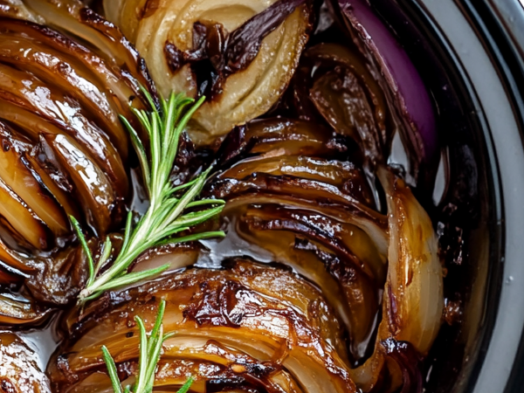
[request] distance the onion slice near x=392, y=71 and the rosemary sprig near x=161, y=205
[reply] 7.5 cm
